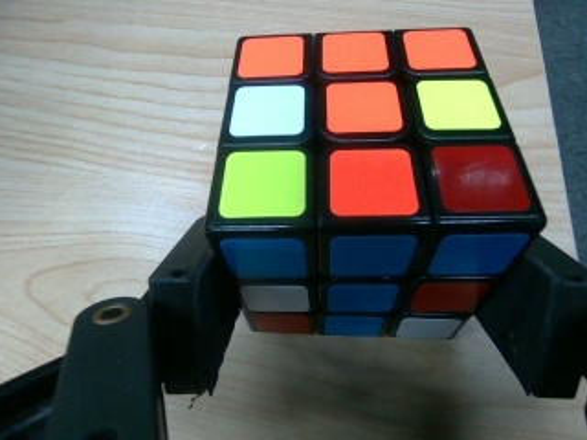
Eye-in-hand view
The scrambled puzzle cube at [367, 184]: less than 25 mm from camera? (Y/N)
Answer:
N.
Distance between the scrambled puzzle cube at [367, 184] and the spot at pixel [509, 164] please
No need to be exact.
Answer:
distance from the scrambled puzzle cube at [367, 184] to the spot at pixel [509, 164] is roughly 23 mm
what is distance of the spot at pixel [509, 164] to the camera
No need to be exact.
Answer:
Along the camera's viewing axis, the spot at pixel [509, 164] is 61 mm out.
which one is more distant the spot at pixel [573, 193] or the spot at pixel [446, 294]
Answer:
Of the spot at pixel [573, 193] and the spot at pixel [446, 294], the more distant from the viewpoint is the spot at pixel [573, 193].
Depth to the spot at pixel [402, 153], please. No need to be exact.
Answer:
From the viewpoint of this photo, the spot at pixel [402, 153] is 64 mm away.
